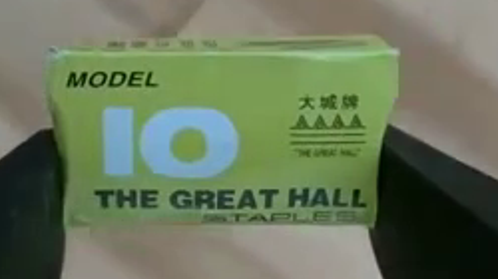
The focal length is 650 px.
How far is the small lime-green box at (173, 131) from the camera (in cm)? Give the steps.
Physical size ~ 4.9 cm
Edges: (57, 132), (383, 130)
Size in pixels = sqrt((383 - 57)**2 + (132 - 130)**2) = 326 px
Depth = focal length * physical size / size in pixels = 650 * 4.9 / 326 = 9.8 cm
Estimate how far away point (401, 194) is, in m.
0.090
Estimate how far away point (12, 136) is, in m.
0.188
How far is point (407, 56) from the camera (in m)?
0.169
